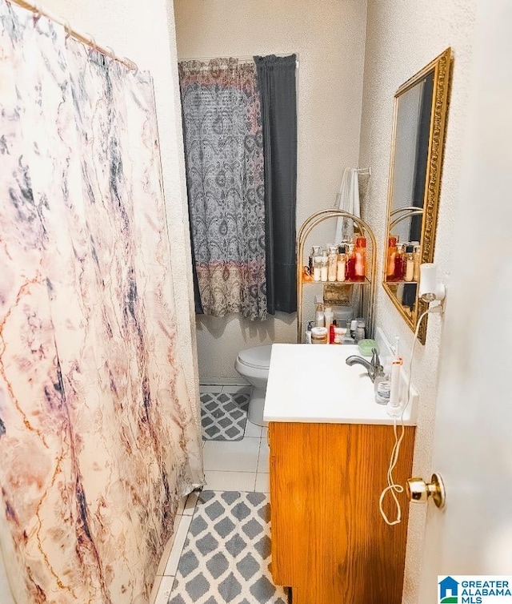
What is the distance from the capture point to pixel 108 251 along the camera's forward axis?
51.6 inches

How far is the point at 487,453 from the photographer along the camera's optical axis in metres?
0.56

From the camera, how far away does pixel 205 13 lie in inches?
97.1

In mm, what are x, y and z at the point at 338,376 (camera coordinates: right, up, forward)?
(311, -283, 1632)

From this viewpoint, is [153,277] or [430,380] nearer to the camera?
[430,380]

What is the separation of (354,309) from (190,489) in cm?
119

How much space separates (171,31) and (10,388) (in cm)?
154

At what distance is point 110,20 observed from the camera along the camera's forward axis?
5.53 ft

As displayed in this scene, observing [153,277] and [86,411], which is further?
[153,277]

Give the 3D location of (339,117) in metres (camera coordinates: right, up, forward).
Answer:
(0.49, 1.09, 2.55)

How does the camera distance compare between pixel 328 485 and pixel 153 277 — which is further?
pixel 153 277

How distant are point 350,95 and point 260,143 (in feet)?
1.92

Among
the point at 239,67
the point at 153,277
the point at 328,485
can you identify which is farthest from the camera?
the point at 239,67

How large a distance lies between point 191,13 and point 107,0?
967 millimetres

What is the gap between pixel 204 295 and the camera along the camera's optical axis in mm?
2877

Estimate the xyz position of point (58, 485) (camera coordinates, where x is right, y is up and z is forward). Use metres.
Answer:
(-0.47, -0.43, 1.01)

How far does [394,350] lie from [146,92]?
1318mm

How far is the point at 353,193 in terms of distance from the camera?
89.4 inches

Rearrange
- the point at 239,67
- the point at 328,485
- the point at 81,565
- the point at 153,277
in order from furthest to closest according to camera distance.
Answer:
1. the point at 239,67
2. the point at 153,277
3. the point at 328,485
4. the point at 81,565

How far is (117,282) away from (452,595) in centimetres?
115

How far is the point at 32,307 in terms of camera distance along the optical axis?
91 centimetres

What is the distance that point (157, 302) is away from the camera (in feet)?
5.63

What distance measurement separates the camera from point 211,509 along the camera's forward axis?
2.06 metres
